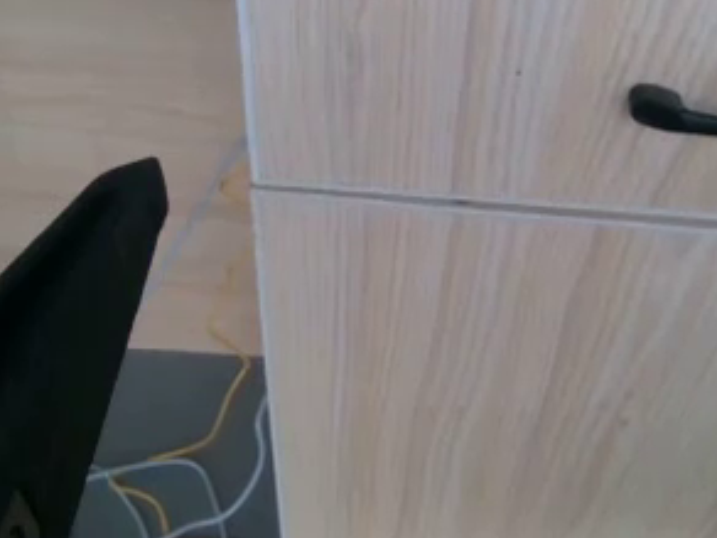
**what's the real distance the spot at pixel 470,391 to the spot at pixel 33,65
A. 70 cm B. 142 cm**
A.

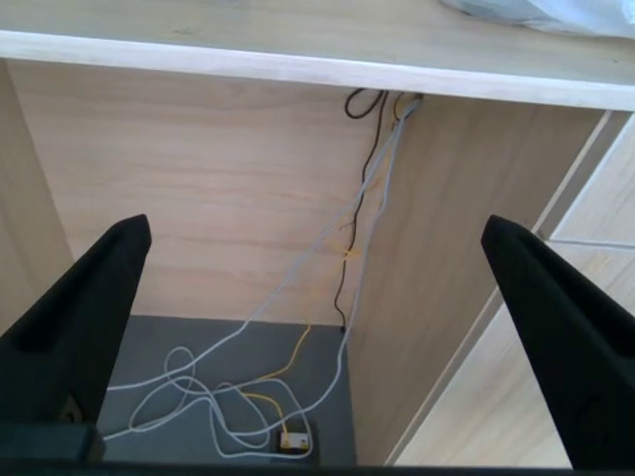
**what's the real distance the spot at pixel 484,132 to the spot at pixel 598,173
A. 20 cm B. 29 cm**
A.

